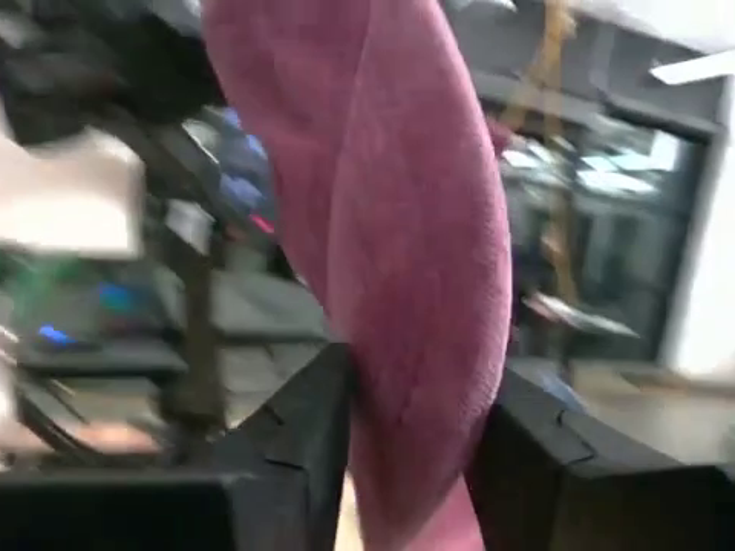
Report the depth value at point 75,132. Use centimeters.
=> 22.2 cm
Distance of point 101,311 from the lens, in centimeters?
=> 131.1 cm
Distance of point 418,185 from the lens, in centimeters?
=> 8.4 cm
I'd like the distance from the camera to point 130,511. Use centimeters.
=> 3.5 cm
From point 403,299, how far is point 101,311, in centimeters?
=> 142.1 cm
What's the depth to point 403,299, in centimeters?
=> 8.8 cm
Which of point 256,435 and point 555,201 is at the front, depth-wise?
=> point 256,435
